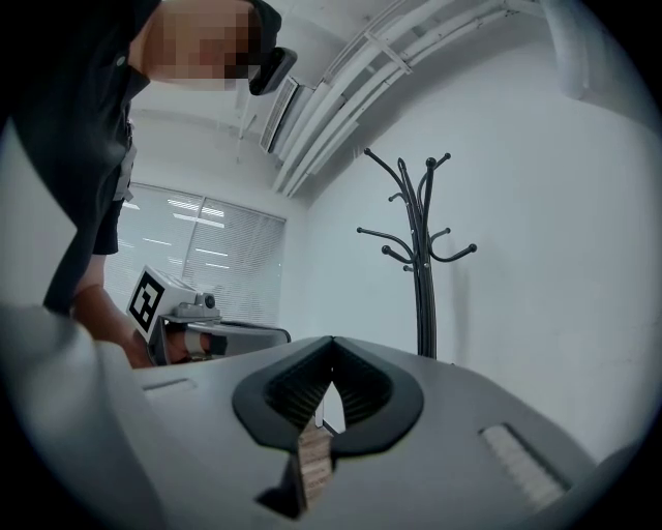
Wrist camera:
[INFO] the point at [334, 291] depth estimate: 4.6 ft
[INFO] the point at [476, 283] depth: 1.7 ft
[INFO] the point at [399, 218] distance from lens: 3.1 ft
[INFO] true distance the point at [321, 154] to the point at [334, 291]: 5.0 ft
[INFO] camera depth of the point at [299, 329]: 5.8 ft
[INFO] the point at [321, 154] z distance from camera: 5.2 ft
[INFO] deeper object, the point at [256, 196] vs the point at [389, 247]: the point at [256, 196]
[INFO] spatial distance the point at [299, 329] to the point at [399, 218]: 5.4 ft
